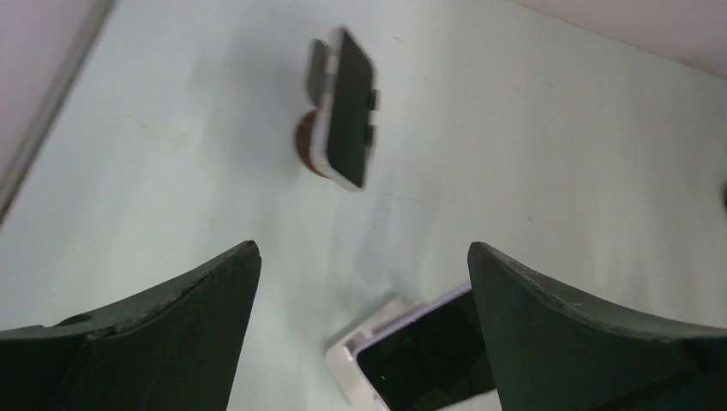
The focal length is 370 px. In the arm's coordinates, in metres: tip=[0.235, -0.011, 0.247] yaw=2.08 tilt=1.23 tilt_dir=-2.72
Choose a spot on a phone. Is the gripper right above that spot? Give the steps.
Phone: pixel (341, 136)
Going straight down, the gripper lands at: (306, 301)
Error right in the image ≈ 0.015 m
Error up in the image ≈ 0.131 m
Image right, in the arm's axes = (cos(yaw), sin(yaw)) = (cos(2.08), sin(2.08)) = (-0.487, 0.873)
Image up, in the arm's axes = (-sin(yaw), cos(yaw)) = (-0.873, -0.487)
Move = error right × image right + error up × image up = 0.015 × (-0.487, 0.873) + 0.131 × (-0.873, -0.487) = (-0.122, -0.051) m
New position = tip + move = (0.235, -0.011) + (-0.122, -0.051) = (0.113, -0.062) m
Distance to move = √((-0.122)² + (-0.051)²) = 0.132 m
Lined up (within 0.02 m)? 0.132 ≥ 0.02, so no
